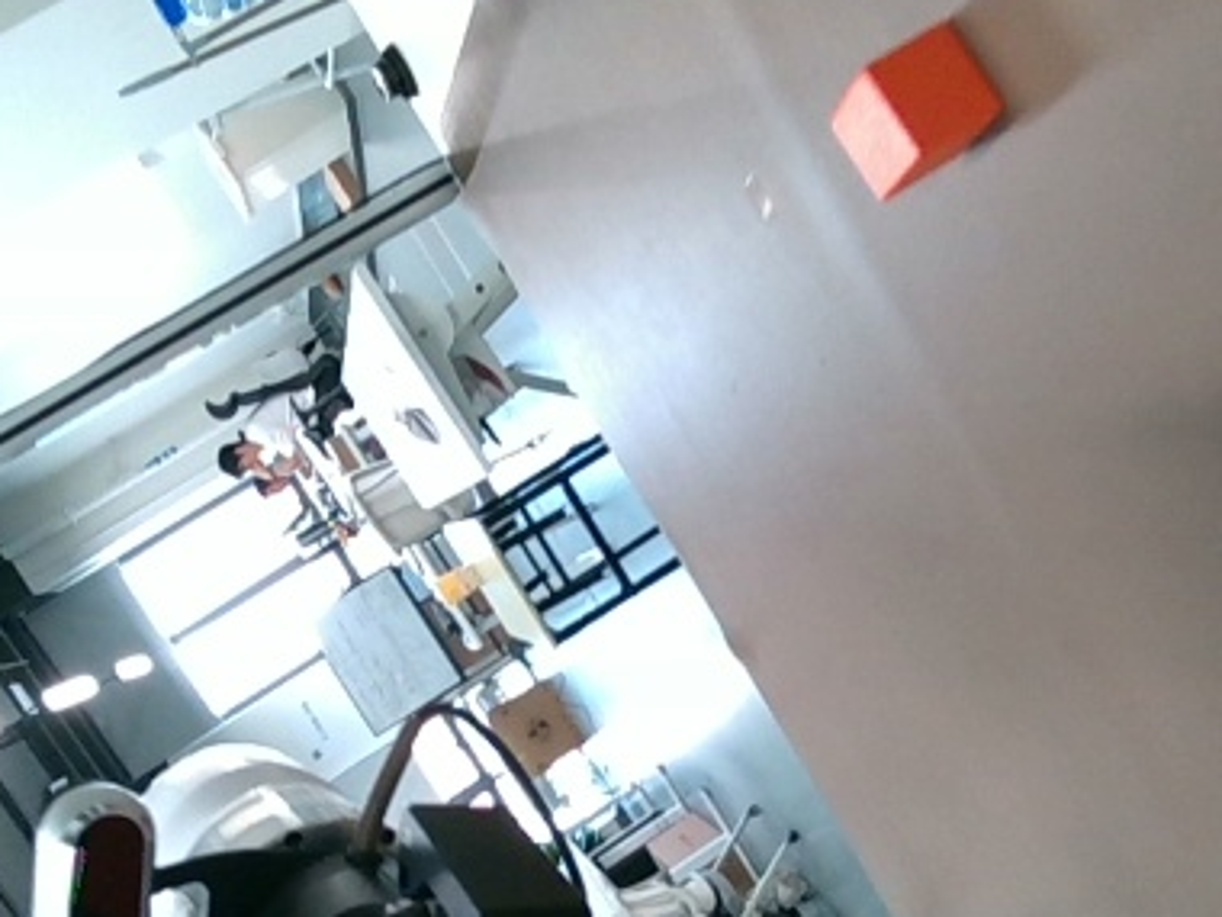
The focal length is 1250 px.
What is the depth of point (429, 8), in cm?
120.3
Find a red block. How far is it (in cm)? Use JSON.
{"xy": [921, 107], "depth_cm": 56.9}
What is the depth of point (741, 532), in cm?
129.0
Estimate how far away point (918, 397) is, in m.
0.80
